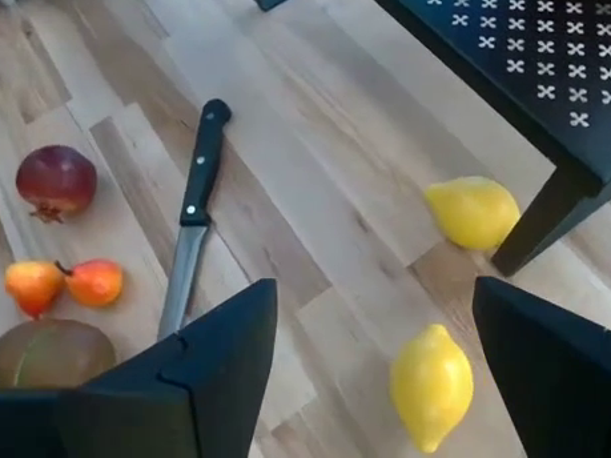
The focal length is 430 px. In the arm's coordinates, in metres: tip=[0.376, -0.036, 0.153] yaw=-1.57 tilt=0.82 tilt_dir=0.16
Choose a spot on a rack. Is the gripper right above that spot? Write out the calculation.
Rack: at (575, 59)
Where the gripper would land: (407, 363)
Gap right in the image ≈ 0.075 m
Gap up in the image ≈ 0.097 m
Image right, in the arm's axes = (cos(yaw), sin(yaw)) = (cos(-1.57), sin(-1.57)) = (0.001, -1.000)
Image up, in the arm's axes = (-sin(yaw), cos(yaw)) = (1.000, 0.001)
Move = gap right × image right + gap up × image up = 0.075 × (0.001, -1.000) + 0.097 × (1.000, 0.001) = (0.097, -0.075) m
New position = tip + move = (0.376, -0.036) + (0.097, -0.075) = (0.473, -0.111) m
Distance to move = √(0.097² + (-0.075)²) = 0.123 m
Lined up (within 0.02 m)? 0.123 ≥ 0.02, so no
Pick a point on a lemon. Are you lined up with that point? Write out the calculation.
Lemon: at (431, 386)
Where the gripper would land: (407, 363)
Gap right in the image ≈ 0.012 m
Gap up in the image ≈ -0.012 m
Image right, in the arm's axes = (cos(yaw), sin(yaw)) = (cos(-1.57), sin(-1.57)) = (0.001, -1.000)
Image up, in the arm's axes = (-sin(yaw), cos(yaw)) = (1.000, 0.001)
Move = gap right × image right + gap up × image up = 0.012 × (0.001, -1.000) + (-0.012) × (1.000, 0.001) = (-0.012, -0.012) m
New position = tip + move = (0.376, -0.036) + (-0.012, -0.012) = (0.364, -0.048) m
Distance to move = √((-0.012)² + (-0.012)²) = 0.017 m
Lined up (within 0.02 m)? 0.017 < 0.02, so yes
